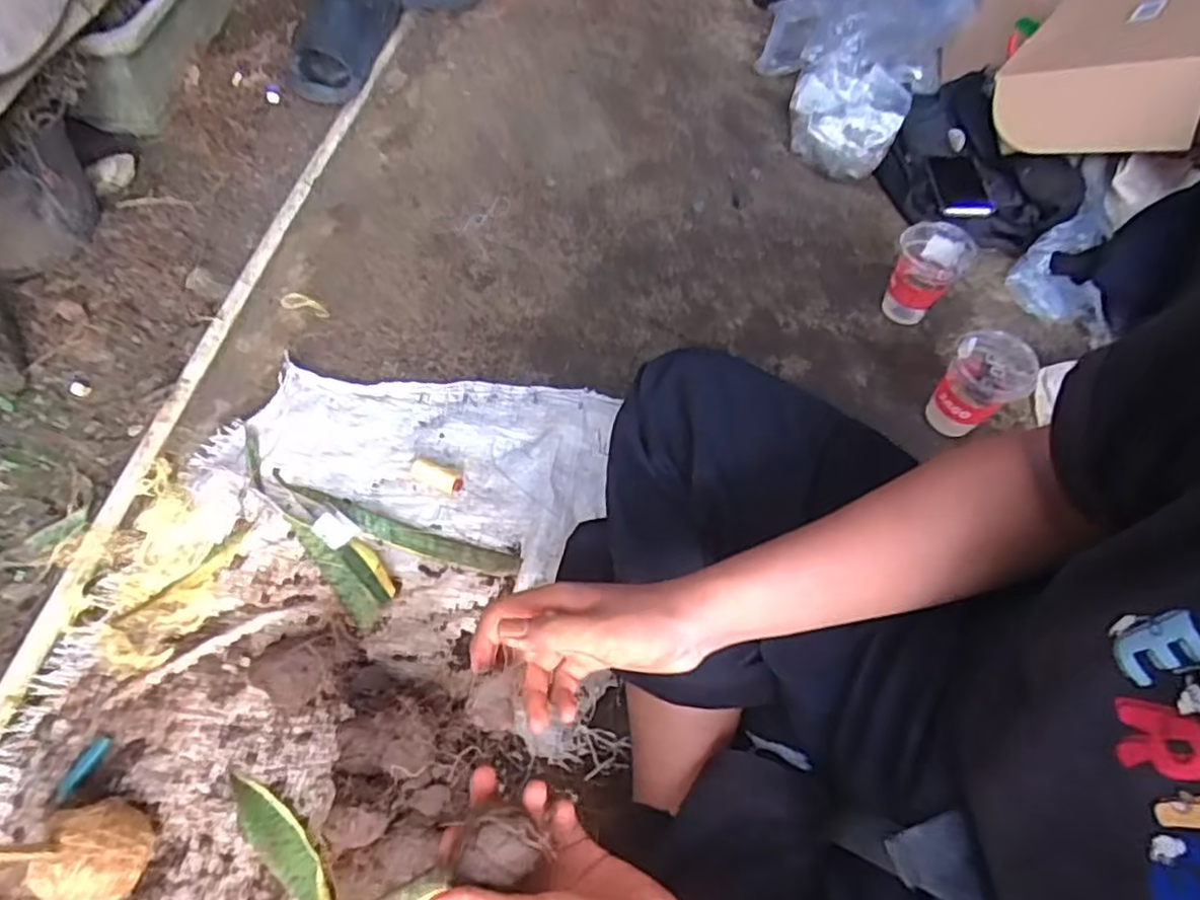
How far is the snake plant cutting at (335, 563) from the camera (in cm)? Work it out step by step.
Opposite edges: (244, 427), (383, 610)
Actual size: about 24.0 cm
Size in pixels = sqrt((383 - 244)^2 + (610 - 427)^2) = 230 px
Focal length: about 710 px
Depth = focal length * actual size / size in pixels = 710 * 24.0 / 230 = 74.1 cm
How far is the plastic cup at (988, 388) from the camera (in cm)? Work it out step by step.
Opposite edges: (1008, 332), (952, 437)
Actual size: about 13.9 cm
Size in pixels = sqrt((1008 - 952)^2 + (437 - 332)^2) = 119 px
Depth = focal length * actual size / size in pixels = 710 * 13.9 / 119 = 82.9 cm
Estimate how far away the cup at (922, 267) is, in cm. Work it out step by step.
Opposite edges: (958, 227), (884, 314)
Actual size: about 15.0 cm
Size in pixels = sqrt((958 - 884)^2 + (314 - 227)^2) = 114 px
Depth = focal length * actual size / size in pixels = 710 * 15.0 / 114 = 93.4 cm
